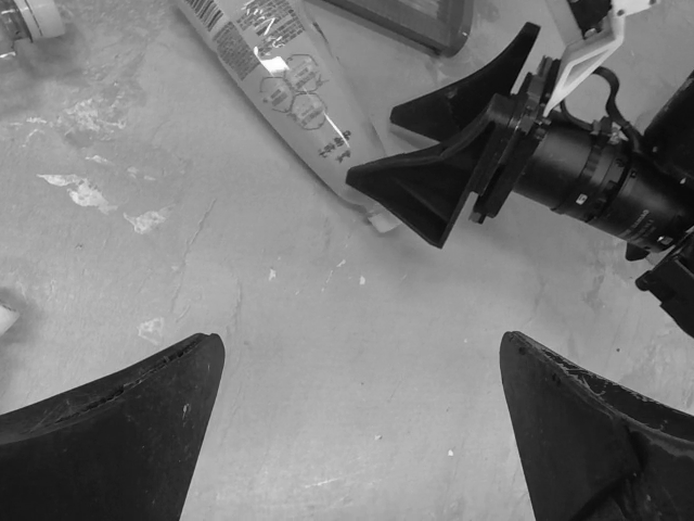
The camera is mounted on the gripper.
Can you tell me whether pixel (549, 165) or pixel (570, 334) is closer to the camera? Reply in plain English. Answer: Pixel (549, 165) is in front.
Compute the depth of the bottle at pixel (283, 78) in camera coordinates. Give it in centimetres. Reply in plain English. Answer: The bottle at pixel (283, 78) sits about 29.8 cm away.
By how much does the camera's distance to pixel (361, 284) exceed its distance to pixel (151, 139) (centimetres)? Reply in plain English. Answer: Around 5.1 cm deeper.
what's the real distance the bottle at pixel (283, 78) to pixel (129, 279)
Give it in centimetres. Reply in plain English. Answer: 15.9 cm or so.
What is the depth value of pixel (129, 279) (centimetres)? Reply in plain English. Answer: The camera is 30.2 cm from pixel (129, 279).
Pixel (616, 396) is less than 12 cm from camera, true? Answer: Yes
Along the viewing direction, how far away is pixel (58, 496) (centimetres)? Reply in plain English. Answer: That's 7.6 cm.
